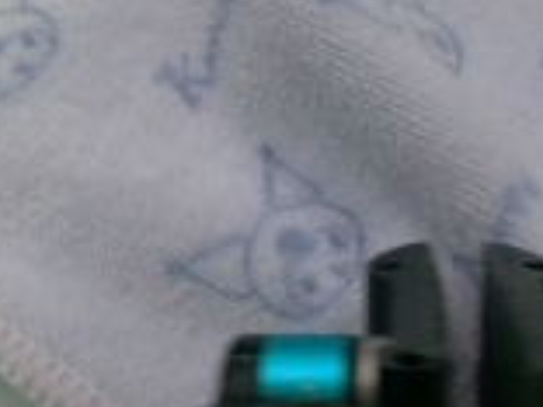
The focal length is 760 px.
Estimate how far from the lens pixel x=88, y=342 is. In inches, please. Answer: 4 inches
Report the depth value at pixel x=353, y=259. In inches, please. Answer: 4 inches
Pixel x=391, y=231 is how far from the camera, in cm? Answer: 10 centimetres
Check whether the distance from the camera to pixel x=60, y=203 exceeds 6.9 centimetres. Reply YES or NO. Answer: YES
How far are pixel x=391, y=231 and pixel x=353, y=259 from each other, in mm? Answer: 7 millimetres
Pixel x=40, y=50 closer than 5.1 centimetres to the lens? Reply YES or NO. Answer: NO
